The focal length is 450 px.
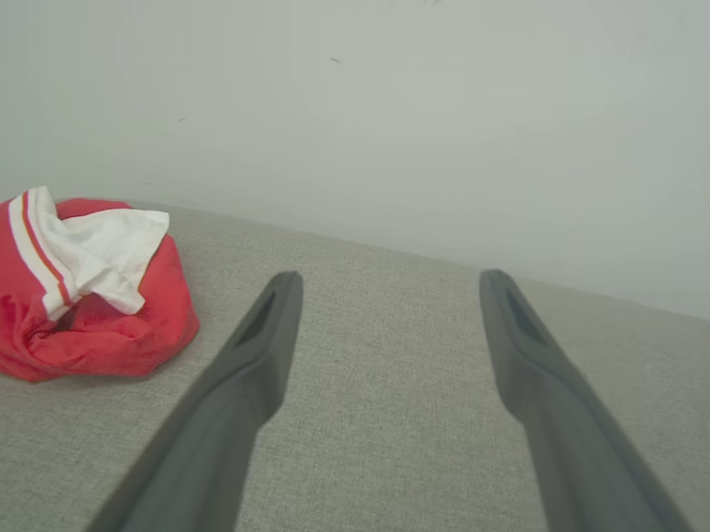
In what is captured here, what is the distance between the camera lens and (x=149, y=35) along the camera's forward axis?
613 millimetres

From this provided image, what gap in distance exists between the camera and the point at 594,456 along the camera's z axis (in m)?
0.059

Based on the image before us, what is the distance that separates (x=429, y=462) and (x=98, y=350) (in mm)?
197

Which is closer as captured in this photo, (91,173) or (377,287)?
(377,287)

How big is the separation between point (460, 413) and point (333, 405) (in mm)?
81

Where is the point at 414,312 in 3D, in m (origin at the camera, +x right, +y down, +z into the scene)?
(0.050, 0.039, 0.377)

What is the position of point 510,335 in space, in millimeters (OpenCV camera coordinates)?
(29, 13, 80)

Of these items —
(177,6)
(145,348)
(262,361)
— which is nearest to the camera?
(262,361)

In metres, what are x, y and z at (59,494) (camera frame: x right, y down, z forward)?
(-0.139, 0.108, 0.224)

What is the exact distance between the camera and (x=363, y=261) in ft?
1.498

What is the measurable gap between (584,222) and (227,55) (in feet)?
1.806

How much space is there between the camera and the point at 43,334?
0.271 m

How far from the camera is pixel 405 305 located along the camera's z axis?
0.386m

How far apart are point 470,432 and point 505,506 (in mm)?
48

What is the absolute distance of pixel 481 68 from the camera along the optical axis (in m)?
0.551

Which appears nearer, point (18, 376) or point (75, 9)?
point (18, 376)

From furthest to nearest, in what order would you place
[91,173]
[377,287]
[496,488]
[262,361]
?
[91,173], [377,287], [496,488], [262,361]

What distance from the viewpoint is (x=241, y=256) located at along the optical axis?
0.429m

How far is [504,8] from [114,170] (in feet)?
2.009

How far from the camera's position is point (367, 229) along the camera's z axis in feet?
2.263

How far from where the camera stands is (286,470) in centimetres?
24.3

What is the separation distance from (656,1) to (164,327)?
62.2 cm
